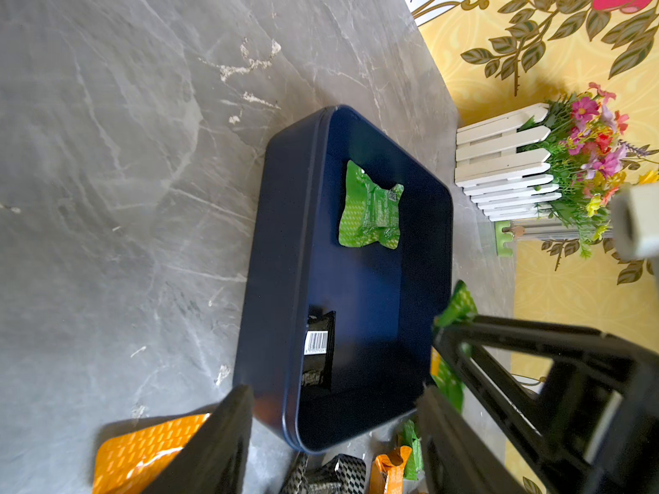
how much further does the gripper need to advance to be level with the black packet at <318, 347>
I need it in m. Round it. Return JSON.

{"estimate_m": 0.09}

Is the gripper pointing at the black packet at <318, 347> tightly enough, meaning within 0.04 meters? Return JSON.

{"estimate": false}

